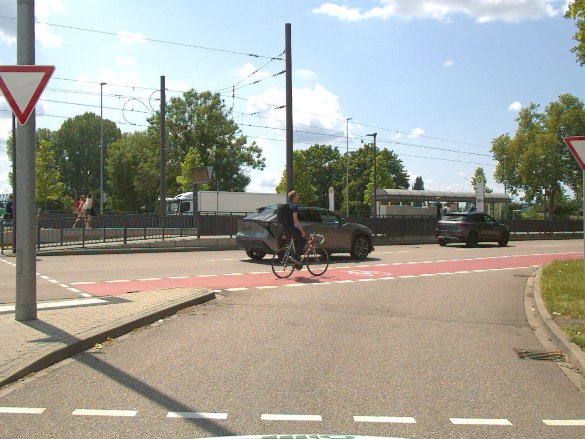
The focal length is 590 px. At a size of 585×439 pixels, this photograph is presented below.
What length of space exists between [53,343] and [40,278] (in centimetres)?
670

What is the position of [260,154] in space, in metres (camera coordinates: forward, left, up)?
(73.98, 3.99, 7.71)

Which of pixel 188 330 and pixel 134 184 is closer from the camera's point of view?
pixel 188 330

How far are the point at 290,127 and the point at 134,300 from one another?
54.4ft

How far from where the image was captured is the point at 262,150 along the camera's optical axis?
74.1m

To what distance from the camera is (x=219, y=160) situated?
71.6 m

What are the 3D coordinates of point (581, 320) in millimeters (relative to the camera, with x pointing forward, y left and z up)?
(8092, -3909, -1299)

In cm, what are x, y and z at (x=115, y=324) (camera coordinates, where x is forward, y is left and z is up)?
(744, 225, -127)

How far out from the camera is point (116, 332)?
7.06 m

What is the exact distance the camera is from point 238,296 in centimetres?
1060

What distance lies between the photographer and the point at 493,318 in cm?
911

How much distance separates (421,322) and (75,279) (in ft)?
24.8

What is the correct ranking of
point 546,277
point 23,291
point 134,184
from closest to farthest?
1. point 23,291
2. point 546,277
3. point 134,184

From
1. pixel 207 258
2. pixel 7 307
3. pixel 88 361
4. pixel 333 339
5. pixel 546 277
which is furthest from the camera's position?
pixel 207 258

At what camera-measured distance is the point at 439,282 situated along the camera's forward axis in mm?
13289

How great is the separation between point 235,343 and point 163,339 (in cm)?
89

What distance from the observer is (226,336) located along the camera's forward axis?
742cm

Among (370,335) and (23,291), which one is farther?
(23,291)

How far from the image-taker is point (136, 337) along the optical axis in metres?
7.08

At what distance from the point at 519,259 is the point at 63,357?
55.5ft

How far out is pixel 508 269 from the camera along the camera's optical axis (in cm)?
1640

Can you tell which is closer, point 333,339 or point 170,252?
point 333,339

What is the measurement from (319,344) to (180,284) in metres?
5.72
